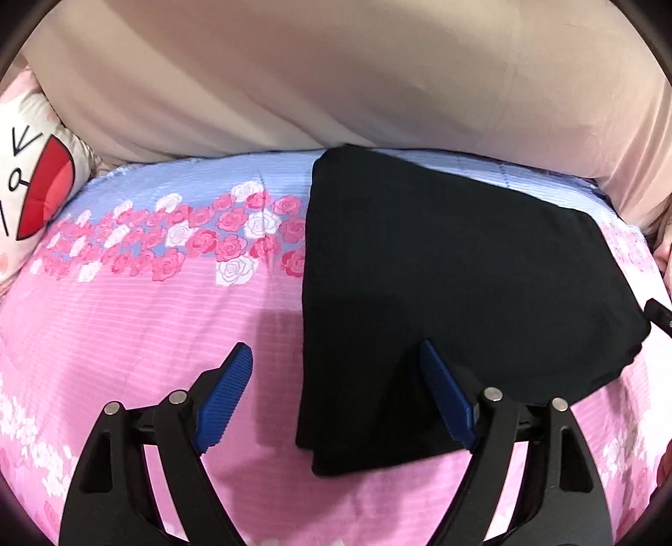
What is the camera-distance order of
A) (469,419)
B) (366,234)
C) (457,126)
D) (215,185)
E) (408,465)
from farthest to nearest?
(215,185), (457,126), (366,234), (408,465), (469,419)

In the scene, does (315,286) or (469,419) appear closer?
(469,419)

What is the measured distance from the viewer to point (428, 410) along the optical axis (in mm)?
110

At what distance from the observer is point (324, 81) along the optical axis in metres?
0.212

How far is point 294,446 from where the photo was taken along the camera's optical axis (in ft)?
0.409

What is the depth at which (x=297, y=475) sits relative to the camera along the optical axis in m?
0.113

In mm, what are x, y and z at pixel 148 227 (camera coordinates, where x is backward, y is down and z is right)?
(-245, -54, -221)

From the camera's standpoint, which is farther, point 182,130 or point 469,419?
point 182,130

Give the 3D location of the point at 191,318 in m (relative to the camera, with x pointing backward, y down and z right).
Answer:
(-0.177, 0.035, -0.112)

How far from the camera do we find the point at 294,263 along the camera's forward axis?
21.1 centimetres

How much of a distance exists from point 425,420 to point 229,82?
351mm

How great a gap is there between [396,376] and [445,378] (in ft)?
0.115

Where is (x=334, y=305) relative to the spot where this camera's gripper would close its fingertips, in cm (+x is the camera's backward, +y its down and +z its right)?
(-1.5, -1.6, 0.0)

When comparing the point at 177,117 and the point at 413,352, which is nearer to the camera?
the point at 413,352

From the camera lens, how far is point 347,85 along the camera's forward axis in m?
0.213

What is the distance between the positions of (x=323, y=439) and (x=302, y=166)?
0.297 metres

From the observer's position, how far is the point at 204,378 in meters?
0.088

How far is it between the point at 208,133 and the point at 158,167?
0.433ft

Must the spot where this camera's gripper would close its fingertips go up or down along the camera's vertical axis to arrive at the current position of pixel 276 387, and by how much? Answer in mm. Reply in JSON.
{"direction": "down", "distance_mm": 37}

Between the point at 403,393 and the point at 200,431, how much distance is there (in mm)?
94

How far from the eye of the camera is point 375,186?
0.633 ft

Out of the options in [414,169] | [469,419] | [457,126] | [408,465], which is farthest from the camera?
[457,126]

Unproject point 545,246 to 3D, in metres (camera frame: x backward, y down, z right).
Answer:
(-0.163, -0.022, 0.179)

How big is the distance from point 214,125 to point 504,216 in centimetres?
34.6

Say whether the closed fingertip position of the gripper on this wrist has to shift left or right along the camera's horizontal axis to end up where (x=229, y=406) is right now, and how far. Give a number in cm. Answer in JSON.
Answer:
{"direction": "left", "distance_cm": 4.3}

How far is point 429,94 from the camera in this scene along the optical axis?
0.205 meters

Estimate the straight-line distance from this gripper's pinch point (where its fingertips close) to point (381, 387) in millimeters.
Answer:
35
